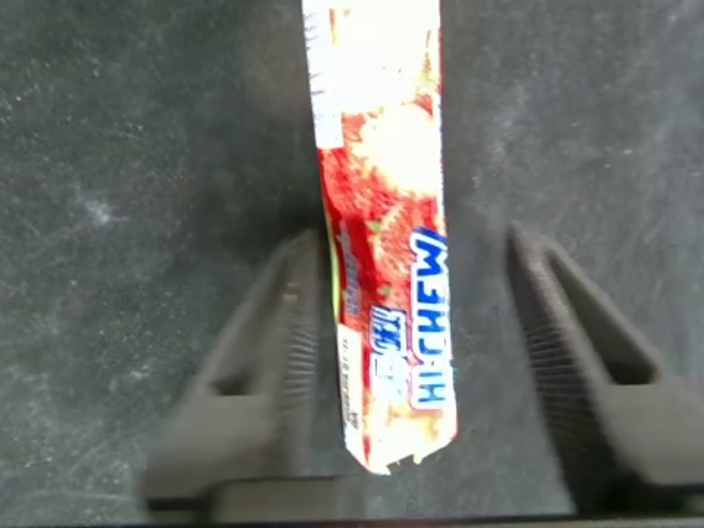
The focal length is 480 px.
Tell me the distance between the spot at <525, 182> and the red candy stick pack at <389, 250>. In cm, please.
About 7 centimeters.

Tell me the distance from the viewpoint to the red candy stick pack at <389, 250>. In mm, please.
About 101 millimeters.

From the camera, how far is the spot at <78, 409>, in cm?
About 10 centimeters.

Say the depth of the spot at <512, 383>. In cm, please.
About 16 centimeters.

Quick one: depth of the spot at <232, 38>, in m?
About 0.10 meters.

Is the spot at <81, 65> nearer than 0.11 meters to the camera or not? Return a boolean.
True

